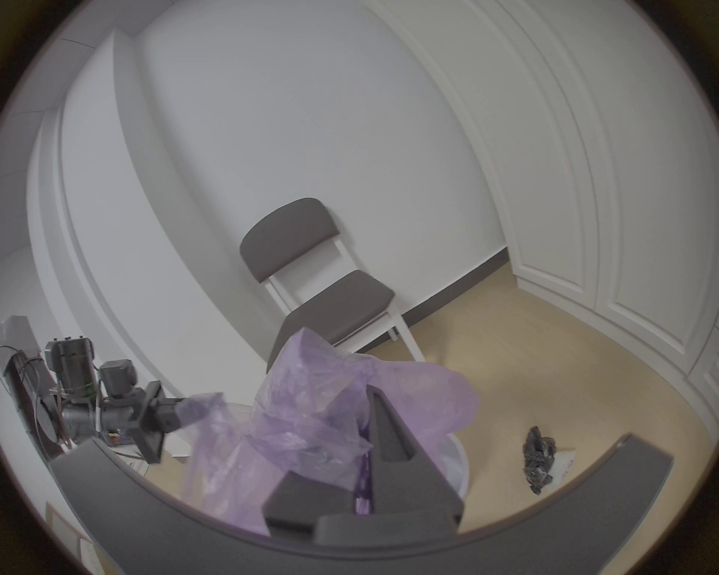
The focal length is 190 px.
Measured in 3D, the distance from the spot at pixel (521, 252) to the spot at pixel (373, 227) is 62 centimetres.
The range from the camera to the spot at pixel (355, 118) is 64 centimetres.
The camera sees the spot at pixel (231, 395) at a depth of 69 centimetres.
Looking at the spot at pixel (233, 237) and the spot at pixel (521, 252), the camera sits closer to the spot at pixel (521, 252).
In terms of distance to the camera, between the spot at pixel (449, 176) and the spot at pixel (485, 277) the larger belongs to the spot at pixel (485, 277).
In this image, the depth of the spot at pixel (373, 227) is roughly 80 centimetres.
